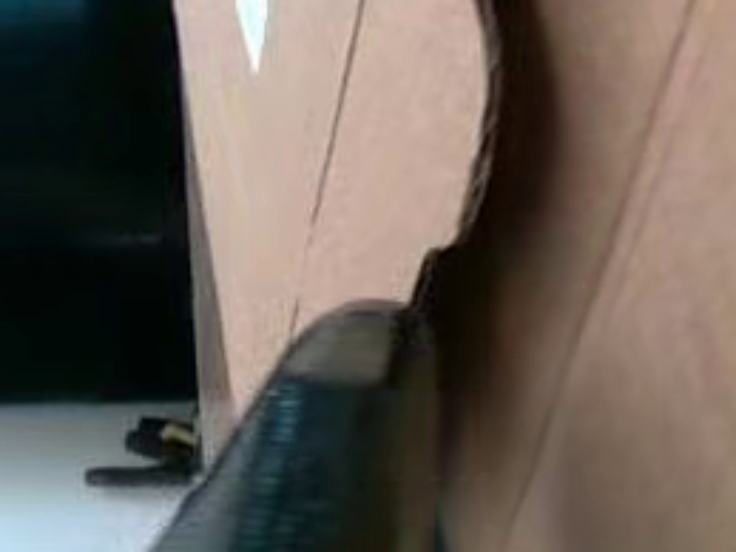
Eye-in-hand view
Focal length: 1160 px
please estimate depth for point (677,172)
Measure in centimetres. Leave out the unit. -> 7.2
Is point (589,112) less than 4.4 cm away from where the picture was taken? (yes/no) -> No
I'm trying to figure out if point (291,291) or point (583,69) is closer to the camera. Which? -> point (583,69)
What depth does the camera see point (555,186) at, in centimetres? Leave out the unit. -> 8.8
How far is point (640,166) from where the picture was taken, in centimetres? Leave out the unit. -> 7.6
